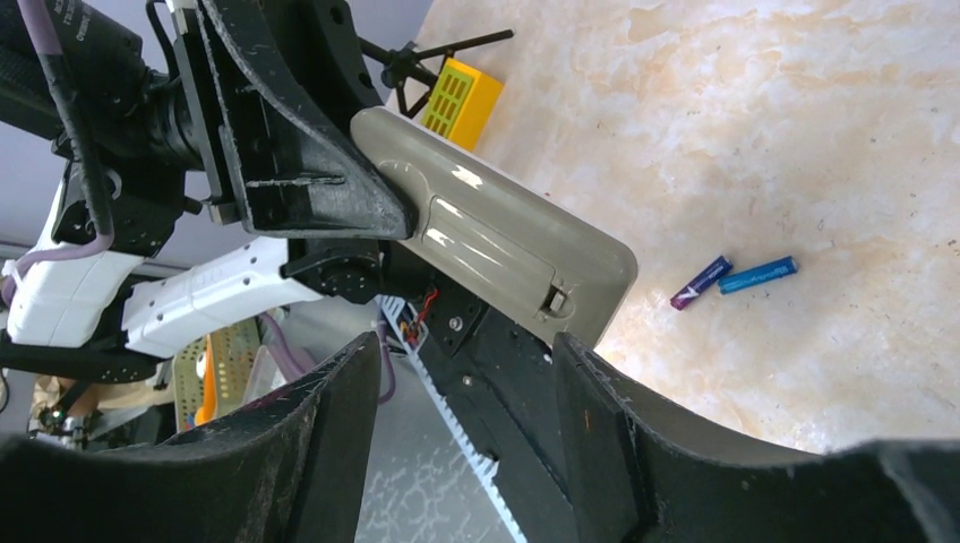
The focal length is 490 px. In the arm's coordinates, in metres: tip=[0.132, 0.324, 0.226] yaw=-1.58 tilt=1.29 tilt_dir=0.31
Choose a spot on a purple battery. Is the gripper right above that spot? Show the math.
Purple battery: pixel (721, 266)
Going straight down, the gripper lands at: (732, 378)
Offset right in the image ≈ 0.006 m (measured parallel to the ground, though from here the point appears left of the landing spot)
Offset up in the image ≈ 0.066 m
Image right, in the arm's axes = (cos(yaw), sin(yaw)) = (cos(-1.58), sin(-1.58)) = (-0.009, -1.000)
Image up, in the arm's axes = (-sin(yaw), cos(yaw)) = (1.000, -0.009)
Move = offset right × image right + offset up × image up = 0.006 × (-0.009, -1.000) + 0.066 × (1.000, -0.009) = (0.066, -0.007) m
Goal = tip + move = (0.132, 0.324) + (0.066, -0.007) = (0.198, 0.317) m
Length of the move = √(0.066² + (-0.007)²) = 0.066 m
Lined up (within 0.02 m)? 0.066 ≥ 0.02, so no
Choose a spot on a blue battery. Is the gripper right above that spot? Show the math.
Blue battery: pixel (781, 268)
Going straight down, the gripper lands at: (732, 378)
Offset right in the image ≈ 0.038 m
Offset up in the image ≈ 0.057 m
Image right, in the arm's axes = (cos(yaw), sin(yaw)) = (cos(-1.58), sin(-1.58)) = (-0.009, -1.000)
Image up, in the arm's axes = (-sin(yaw), cos(yaw)) = (1.000, -0.009)
Move = offset right × image right + offset up × image up = 0.038 × (-0.009, -1.000) + 0.057 × (1.000, -0.009) = (0.057, -0.039) m
Goal = tip + move = (0.132, 0.324) + (0.057, -0.039) = (0.189, 0.285) m
Length of the move = √(0.057² + (-0.039)²) = 0.069 m
Lined up (within 0.02 m)? 0.069 ≥ 0.02, so no
